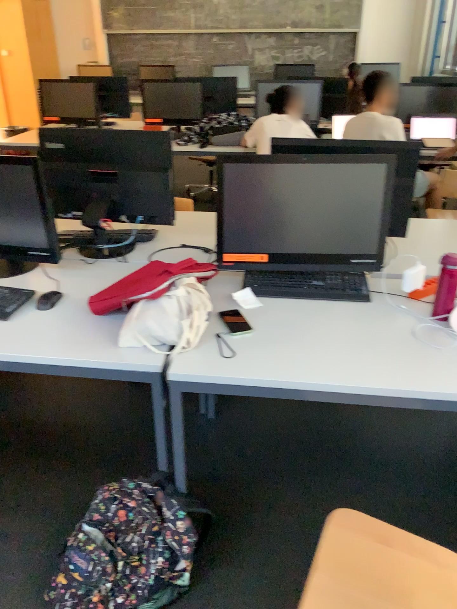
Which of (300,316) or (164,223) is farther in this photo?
(164,223)

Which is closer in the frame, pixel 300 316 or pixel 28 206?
pixel 300 316

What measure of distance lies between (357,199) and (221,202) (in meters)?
0.46

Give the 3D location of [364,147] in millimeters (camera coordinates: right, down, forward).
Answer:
(495, -545, 1832)

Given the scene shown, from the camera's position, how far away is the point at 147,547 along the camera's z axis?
61.3 inches

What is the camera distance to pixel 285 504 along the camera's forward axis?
1864mm

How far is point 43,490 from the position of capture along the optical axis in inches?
76.0

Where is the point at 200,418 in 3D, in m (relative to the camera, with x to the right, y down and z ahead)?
(-0.13, 0.55, 2.30)

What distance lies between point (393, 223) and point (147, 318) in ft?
4.05

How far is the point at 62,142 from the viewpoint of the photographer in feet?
6.96

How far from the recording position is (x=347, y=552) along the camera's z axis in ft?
4.02

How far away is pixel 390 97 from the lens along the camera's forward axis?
374 cm

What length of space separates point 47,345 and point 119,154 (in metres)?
0.94

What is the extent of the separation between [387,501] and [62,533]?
3.86 ft

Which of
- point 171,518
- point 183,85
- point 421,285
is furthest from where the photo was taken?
point 183,85

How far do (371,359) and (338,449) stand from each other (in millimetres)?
819

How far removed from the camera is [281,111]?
3.79 m

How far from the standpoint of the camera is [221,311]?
5.52 ft

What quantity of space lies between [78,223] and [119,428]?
0.91m

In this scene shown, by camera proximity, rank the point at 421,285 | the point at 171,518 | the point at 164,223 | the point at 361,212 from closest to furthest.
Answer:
the point at 171,518 → the point at 361,212 → the point at 421,285 → the point at 164,223

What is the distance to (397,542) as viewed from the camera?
4.15 ft

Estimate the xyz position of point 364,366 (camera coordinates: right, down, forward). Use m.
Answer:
(0.38, 0.19, 1.42)
